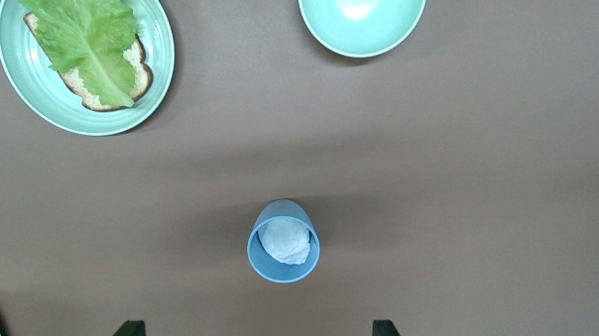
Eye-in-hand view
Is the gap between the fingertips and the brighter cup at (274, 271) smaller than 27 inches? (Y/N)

Y

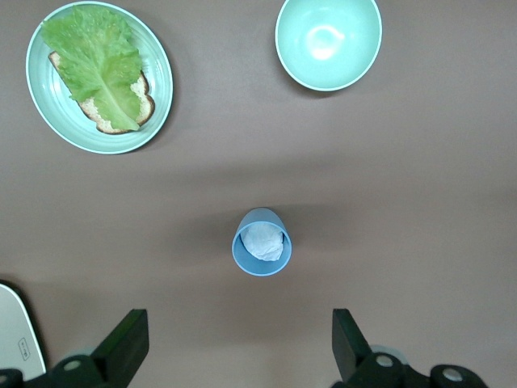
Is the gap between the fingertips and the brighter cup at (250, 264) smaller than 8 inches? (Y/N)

N

